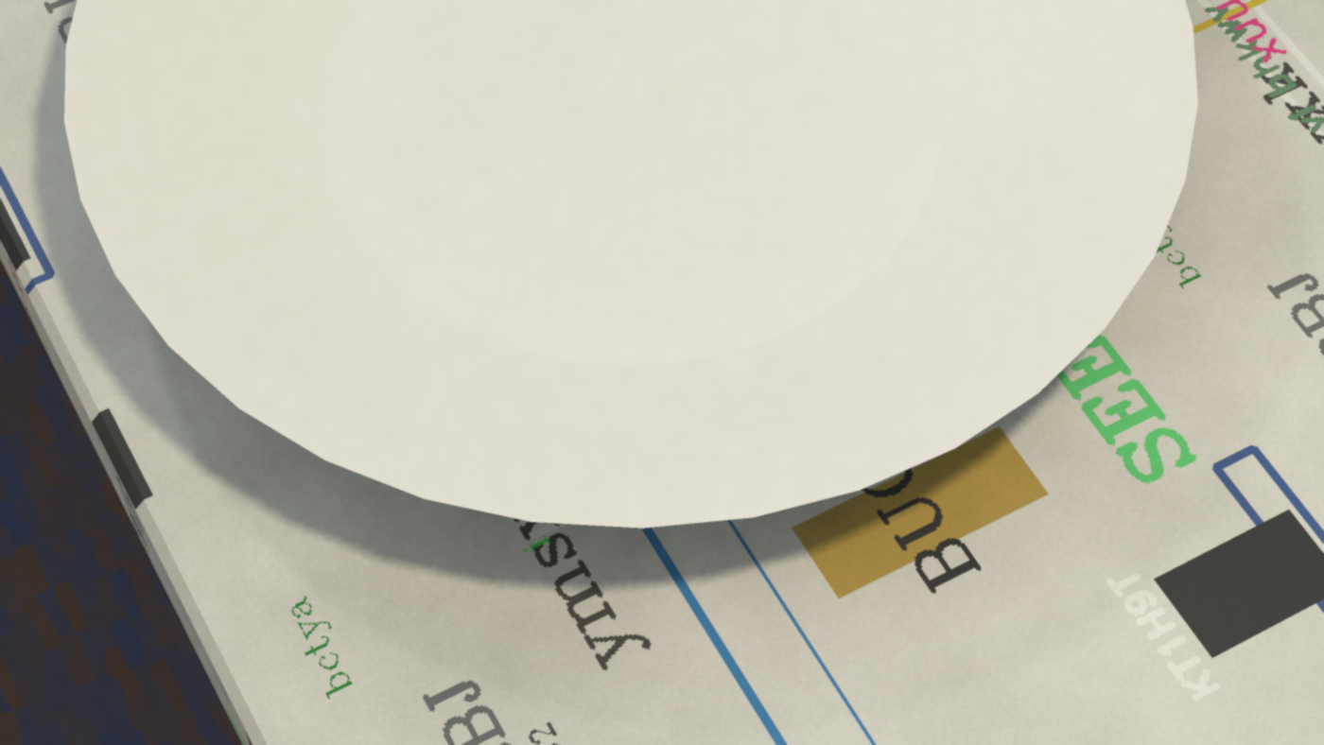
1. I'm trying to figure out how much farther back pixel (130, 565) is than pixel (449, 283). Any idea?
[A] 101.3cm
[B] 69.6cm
[A]
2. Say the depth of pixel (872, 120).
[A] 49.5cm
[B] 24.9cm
[A]
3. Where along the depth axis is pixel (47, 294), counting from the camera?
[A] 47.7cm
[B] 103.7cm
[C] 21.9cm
[A]
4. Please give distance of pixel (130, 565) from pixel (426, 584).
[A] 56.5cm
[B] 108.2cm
[B]
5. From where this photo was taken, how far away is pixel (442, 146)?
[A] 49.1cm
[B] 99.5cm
[A]
